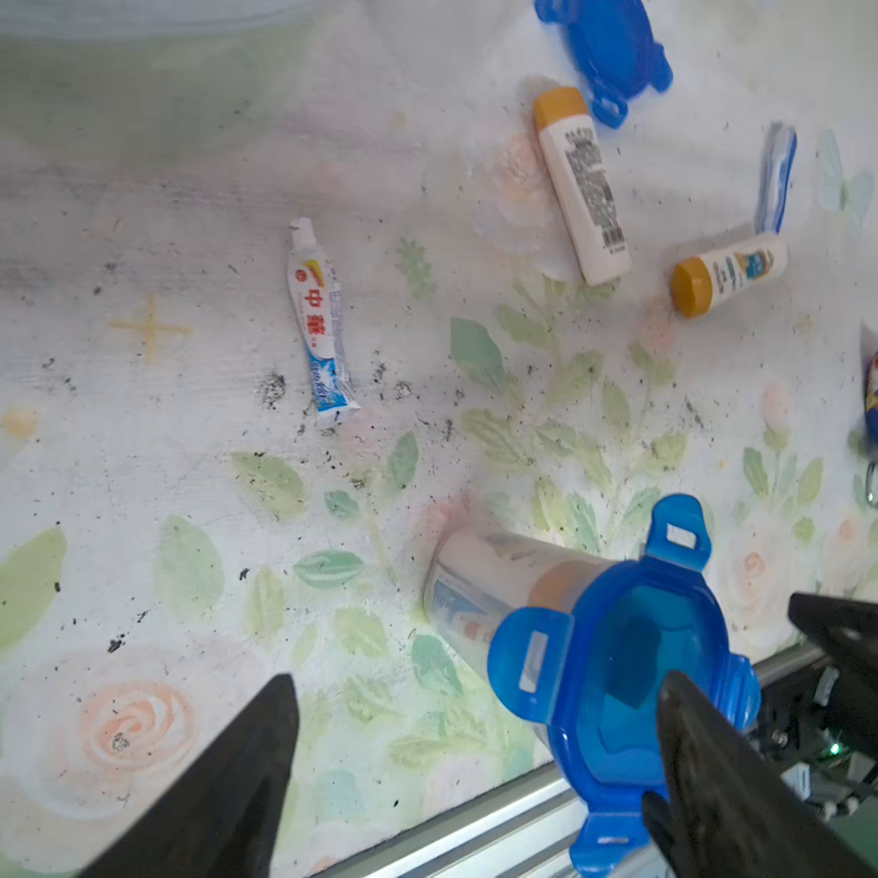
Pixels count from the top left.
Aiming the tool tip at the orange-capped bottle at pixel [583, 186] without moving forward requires 0.066m to the right and 0.073m up.
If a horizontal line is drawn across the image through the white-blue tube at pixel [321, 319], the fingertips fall below it.
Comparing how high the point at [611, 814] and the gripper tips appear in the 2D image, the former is lower.
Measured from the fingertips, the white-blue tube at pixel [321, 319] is 0.206m away.
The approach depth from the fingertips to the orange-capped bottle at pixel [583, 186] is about 0.295m.
